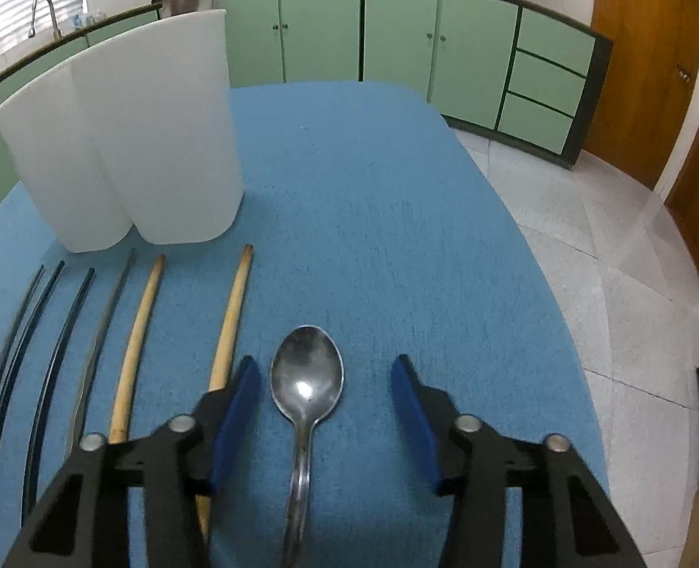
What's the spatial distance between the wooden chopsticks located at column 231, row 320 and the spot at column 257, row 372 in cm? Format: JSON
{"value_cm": 2.9}
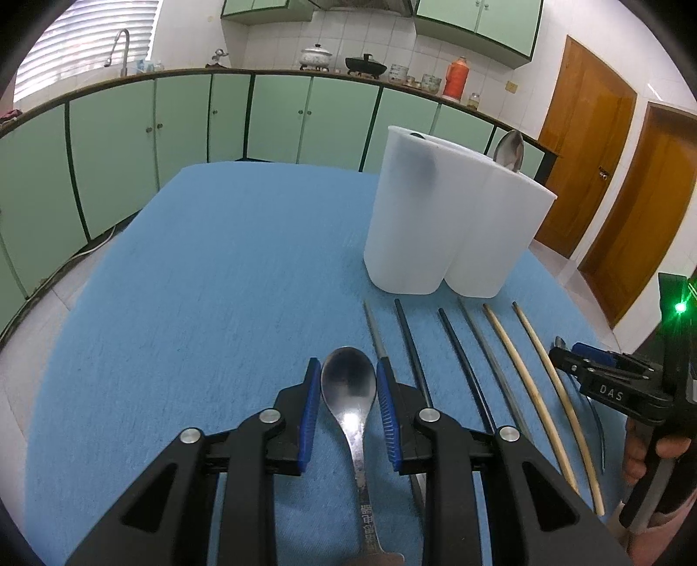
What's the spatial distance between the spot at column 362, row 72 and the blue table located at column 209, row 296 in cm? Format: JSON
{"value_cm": 198.4}
